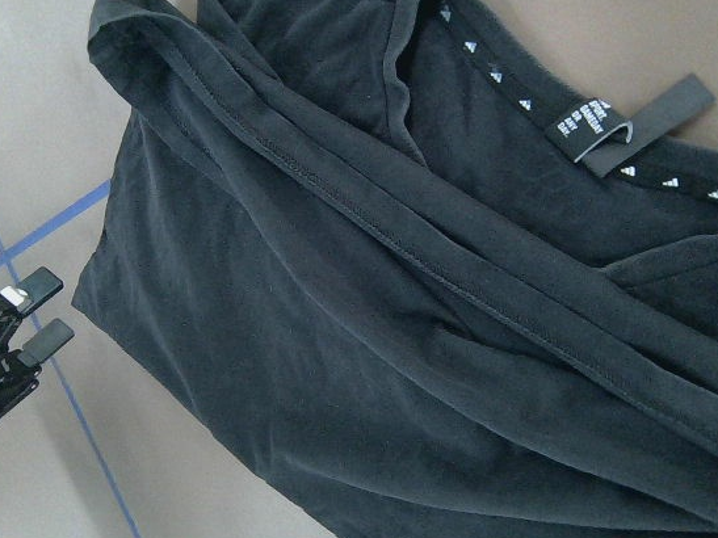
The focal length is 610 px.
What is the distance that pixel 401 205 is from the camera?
13.55 inches

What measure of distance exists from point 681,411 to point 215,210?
30.7 centimetres

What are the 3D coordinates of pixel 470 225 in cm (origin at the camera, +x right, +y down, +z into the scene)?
(6.0, -2.4, 32.9)

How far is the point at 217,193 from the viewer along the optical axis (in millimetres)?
419

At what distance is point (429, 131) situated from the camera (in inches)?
12.96

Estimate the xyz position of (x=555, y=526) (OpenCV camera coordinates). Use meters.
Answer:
(0.114, 0.150, 0.353)

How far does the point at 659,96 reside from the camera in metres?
0.274

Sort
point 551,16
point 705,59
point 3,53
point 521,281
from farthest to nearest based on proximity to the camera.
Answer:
point 3,53, point 521,281, point 551,16, point 705,59

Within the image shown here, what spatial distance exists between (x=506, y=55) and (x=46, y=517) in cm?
73.0

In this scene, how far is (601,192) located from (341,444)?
0.773 ft

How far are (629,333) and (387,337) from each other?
0.132 m

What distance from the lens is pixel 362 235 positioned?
1.193 feet

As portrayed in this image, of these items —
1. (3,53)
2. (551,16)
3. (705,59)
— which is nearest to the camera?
(705,59)

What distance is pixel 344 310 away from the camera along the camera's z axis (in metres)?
0.372

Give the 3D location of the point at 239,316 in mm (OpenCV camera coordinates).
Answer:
(-87, 35, 438)

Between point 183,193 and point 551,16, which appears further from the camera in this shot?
point 183,193

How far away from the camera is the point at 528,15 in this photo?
0.964 ft

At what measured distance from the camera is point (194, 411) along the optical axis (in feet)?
1.615

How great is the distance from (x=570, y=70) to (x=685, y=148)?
0.207 feet

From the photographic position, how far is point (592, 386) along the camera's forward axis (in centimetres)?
32.1

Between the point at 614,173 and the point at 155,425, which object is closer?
the point at 614,173

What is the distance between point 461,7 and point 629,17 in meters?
0.077

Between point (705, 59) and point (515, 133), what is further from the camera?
point (515, 133)
